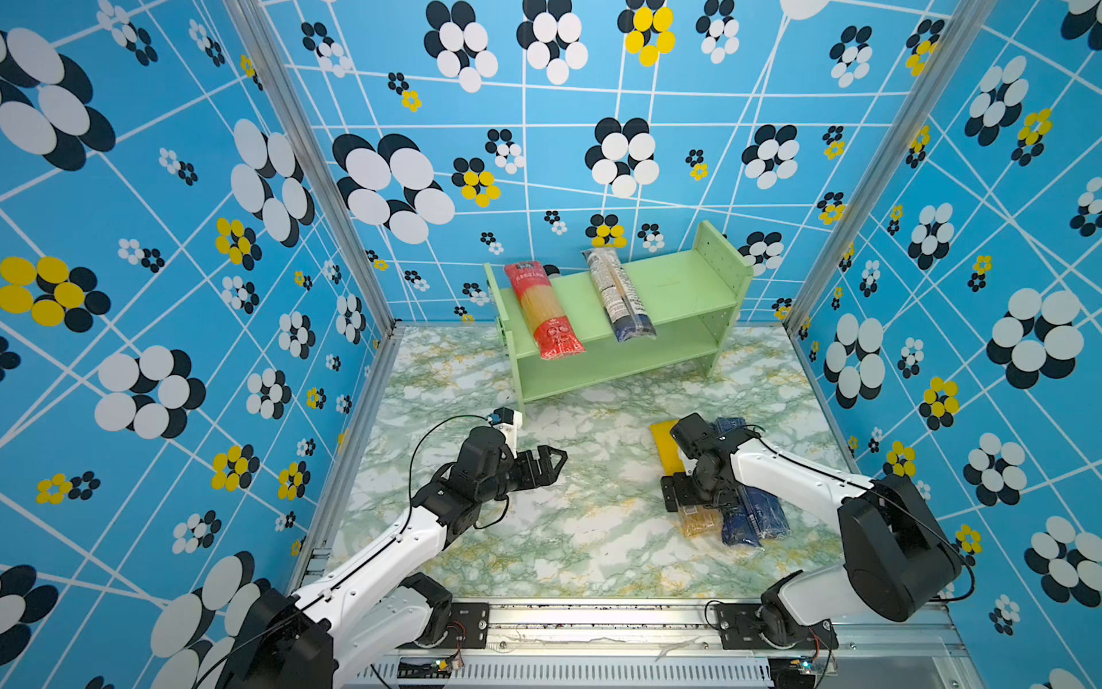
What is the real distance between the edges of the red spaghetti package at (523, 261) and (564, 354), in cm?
26.7
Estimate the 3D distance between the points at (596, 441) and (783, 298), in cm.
68.8
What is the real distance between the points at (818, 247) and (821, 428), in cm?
45.1
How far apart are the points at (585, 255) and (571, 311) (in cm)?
17.4
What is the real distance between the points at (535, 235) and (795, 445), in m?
0.798
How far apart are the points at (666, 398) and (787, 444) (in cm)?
29.4
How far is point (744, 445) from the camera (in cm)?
62.8
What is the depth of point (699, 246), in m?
0.990
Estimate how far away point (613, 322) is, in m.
0.827
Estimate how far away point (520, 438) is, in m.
0.995
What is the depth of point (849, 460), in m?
1.007
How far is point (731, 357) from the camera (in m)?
1.150
